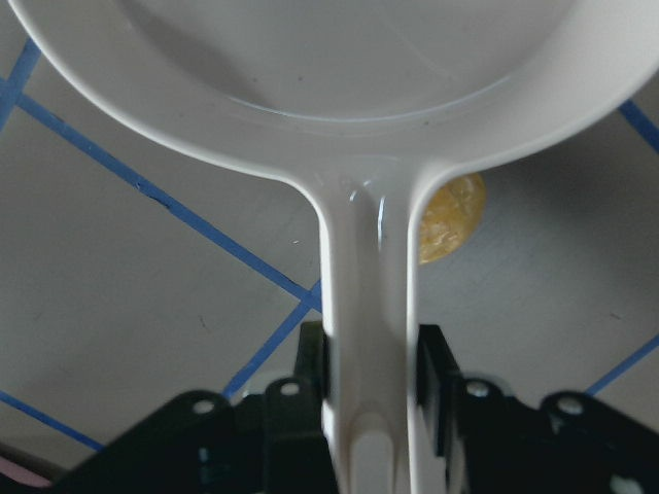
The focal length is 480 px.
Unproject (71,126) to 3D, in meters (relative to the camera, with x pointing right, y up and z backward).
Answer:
(-0.162, 0.074, -0.293)

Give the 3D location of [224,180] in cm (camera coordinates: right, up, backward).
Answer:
(-7.1, 4.3, -31.0)

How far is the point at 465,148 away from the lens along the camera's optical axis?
0.15 metres

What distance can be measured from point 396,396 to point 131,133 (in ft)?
0.78

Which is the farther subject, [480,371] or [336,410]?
[480,371]

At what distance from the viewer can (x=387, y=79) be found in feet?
0.62

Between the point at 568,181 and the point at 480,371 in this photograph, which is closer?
the point at 568,181

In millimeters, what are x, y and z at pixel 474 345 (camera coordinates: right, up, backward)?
(105, -74, -356)

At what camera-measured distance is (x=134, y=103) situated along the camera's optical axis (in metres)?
0.15

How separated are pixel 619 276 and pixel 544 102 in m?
0.23

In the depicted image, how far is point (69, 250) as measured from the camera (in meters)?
0.32

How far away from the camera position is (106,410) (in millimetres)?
375

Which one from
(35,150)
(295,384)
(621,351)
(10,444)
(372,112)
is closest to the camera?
(295,384)

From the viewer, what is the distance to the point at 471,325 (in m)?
0.35

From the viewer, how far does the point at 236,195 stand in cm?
31.4

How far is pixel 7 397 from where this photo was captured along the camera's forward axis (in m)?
0.37

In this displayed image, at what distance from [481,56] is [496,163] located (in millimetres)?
62

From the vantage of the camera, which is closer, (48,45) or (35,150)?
(48,45)

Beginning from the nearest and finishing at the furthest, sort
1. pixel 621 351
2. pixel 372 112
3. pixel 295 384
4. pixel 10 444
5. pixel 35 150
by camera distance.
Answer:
pixel 295 384 < pixel 372 112 < pixel 35 150 < pixel 621 351 < pixel 10 444

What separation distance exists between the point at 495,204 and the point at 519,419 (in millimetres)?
237

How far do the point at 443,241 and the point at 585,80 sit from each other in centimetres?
11.6

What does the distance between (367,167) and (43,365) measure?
1.088ft

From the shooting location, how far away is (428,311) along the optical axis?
34.4cm
